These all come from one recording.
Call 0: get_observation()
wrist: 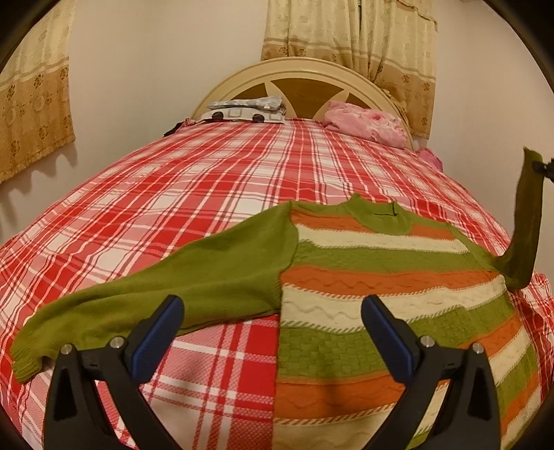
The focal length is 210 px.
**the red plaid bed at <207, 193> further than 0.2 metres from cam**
yep

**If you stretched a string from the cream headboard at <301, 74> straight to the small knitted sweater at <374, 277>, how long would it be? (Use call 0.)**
1.620 metres

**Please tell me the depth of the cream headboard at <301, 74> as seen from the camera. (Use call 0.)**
1.231 metres.

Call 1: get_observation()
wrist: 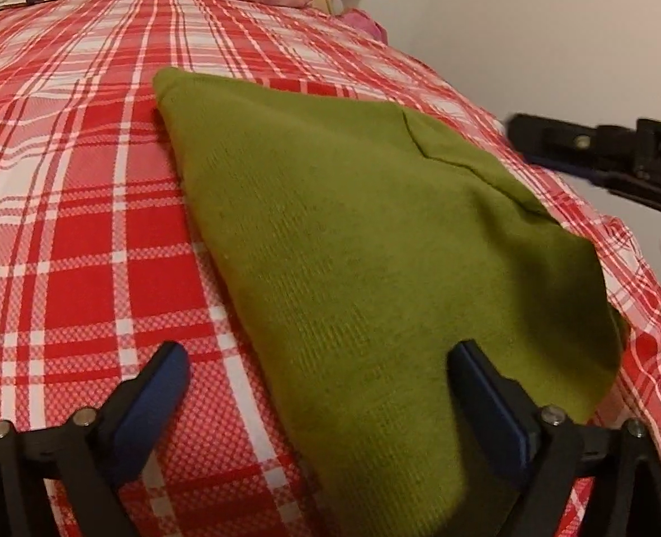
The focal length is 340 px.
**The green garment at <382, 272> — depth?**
The camera is 0.113 metres from the green garment at <382, 272>.

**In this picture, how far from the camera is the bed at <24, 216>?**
About 0.127 metres from the camera.

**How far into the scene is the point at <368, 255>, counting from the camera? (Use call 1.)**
I'd say 0.114 metres.

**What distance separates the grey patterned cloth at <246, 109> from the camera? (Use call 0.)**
The camera is 1.203 metres from the grey patterned cloth at <246, 109>.

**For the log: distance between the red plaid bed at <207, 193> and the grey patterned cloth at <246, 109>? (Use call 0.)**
~1.120 metres

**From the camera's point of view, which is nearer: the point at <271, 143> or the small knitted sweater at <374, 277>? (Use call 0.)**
That's the small knitted sweater at <374, 277>.

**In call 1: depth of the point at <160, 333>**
Approximately 0.120 metres.

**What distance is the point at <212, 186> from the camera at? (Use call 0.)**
About 0.403 metres.

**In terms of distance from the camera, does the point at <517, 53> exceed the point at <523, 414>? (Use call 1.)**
yep

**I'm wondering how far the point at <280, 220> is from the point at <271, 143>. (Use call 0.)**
0.538 metres or so.

